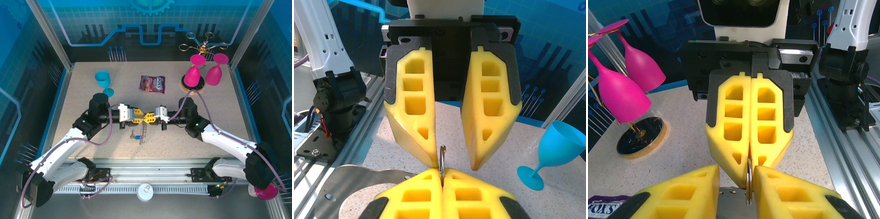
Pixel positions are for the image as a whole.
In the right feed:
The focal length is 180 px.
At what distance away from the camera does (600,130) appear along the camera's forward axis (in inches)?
26.11

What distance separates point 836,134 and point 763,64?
0.359 m

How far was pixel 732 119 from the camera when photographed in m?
0.103

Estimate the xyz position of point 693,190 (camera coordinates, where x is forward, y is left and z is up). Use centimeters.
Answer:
(7.2, 1.6, -3.2)

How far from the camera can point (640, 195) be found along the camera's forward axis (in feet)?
0.210

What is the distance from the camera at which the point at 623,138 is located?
0.571 m

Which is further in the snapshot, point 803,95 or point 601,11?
point 601,11

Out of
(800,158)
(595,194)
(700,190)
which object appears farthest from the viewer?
(595,194)

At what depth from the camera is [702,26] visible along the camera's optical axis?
668 mm

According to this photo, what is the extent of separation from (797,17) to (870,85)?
1.293 feet

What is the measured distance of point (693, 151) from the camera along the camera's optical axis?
477mm

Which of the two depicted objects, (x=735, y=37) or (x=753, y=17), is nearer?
(x=753, y=17)

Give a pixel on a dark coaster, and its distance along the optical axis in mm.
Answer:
(641, 138), 547 mm

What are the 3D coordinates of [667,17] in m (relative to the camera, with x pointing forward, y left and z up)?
(0.657, 0.242, 0.334)

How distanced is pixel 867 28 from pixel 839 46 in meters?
0.051

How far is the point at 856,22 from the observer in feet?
1.072

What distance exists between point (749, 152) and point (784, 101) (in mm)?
36

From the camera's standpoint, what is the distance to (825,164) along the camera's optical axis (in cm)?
35.6
